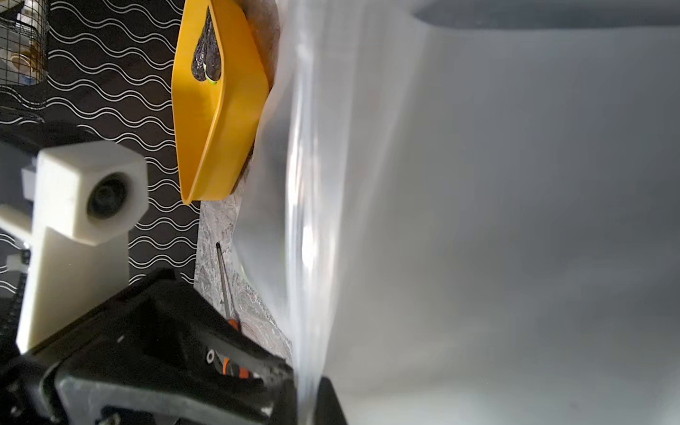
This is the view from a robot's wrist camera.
farther object (the spot at (x=106, y=60) | the spot at (x=7, y=199))	the spot at (x=106, y=60)
camera depth of the spot at (x=3, y=145)	11.0 cm
farther from lens, the spot at (x=115, y=64) or the spot at (x=91, y=364)	the spot at (x=115, y=64)
spatial distance the spot at (x=223, y=300) to the spot at (x=91, y=364)	42.0 cm
line length the spot at (x=115, y=64) to the spot at (x=7, y=199)	63.7 cm
more distant of the spot at (x=223, y=300) / the spot at (x=102, y=308)	the spot at (x=223, y=300)
